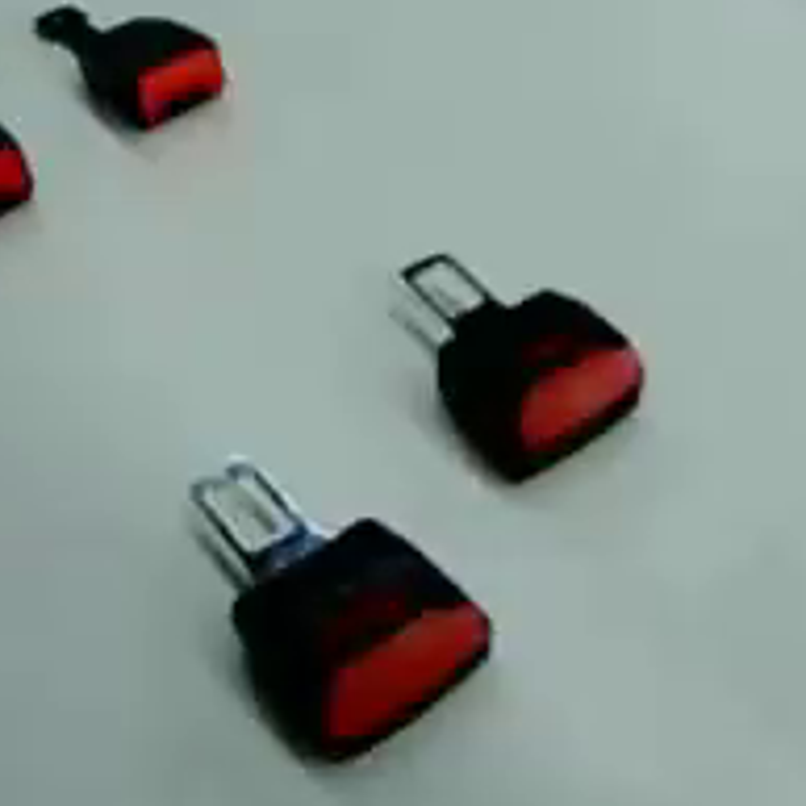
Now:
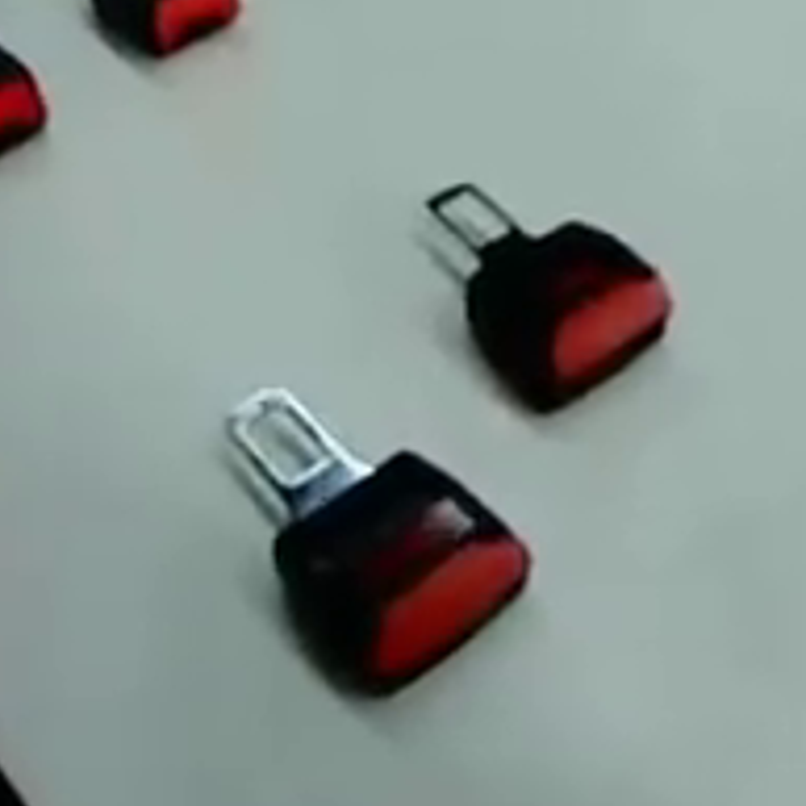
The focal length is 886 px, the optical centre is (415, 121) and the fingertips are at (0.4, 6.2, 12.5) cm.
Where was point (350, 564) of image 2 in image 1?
[310, 630]
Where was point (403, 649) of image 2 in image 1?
[360, 715]
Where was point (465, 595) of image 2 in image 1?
[424, 662]
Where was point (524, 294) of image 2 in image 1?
[494, 363]
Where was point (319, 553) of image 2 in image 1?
[280, 618]
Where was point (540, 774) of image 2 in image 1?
out of view
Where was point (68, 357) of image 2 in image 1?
[46, 422]
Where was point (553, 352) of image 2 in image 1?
[521, 421]
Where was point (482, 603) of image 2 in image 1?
[442, 671]
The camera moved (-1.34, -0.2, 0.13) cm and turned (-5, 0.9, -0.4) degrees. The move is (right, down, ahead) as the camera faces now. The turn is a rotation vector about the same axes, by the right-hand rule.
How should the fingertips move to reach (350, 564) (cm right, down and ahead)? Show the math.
In image 1: (310, 630)
Lens distortion: too large to triangulate
Depth ≈ 18.0 cm
Right of the camera ≈ -1.4 cm
Down from the camera ≈ 9.9 cm
Offset = (right, down, depth) − fingertips = (-1.4, 9.9, 18.0) − (0.4, 6.2, 12.5) = (-1.8, 3.7, 5.5) cm
Between the fingers? no
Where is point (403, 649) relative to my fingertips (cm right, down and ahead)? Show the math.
In image 1: (360, 715)
Lens distortion: too large to triangulate
Depth ≈ 17.3 cm
Right of the camera ≈ -0.3 cm
Down from the camera ≈ 11.8 cm
Offset = (right, down, depth) − fingertips = (-0.3, 11.8, 17.3) − (0.4, 6.2, 12.5) = (-0.7, 5.6, 4.8) cm
Between the fingers? no
